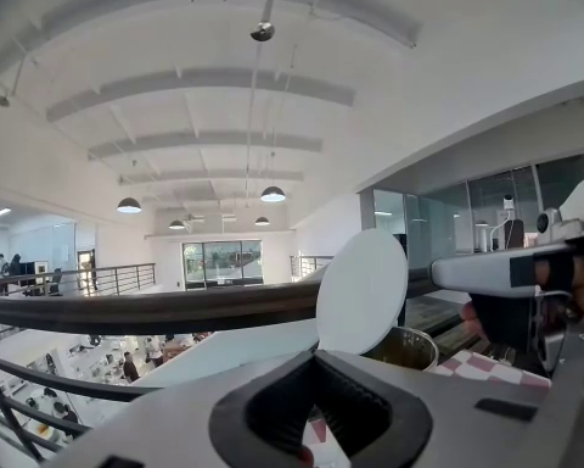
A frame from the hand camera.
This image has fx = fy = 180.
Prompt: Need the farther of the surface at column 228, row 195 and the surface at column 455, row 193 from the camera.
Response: The surface at column 228, row 195.

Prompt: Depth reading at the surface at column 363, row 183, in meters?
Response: 2.90 meters.

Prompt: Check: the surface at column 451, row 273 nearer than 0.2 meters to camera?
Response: Yes.

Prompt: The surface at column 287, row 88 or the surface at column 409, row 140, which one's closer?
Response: The surface at column 409, row 140.

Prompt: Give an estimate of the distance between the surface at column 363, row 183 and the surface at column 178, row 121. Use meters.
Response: 3.73 meters.

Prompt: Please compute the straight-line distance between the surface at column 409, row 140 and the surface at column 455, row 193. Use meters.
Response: 2.24 meters.

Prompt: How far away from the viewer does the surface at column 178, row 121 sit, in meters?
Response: 3.16 meters.

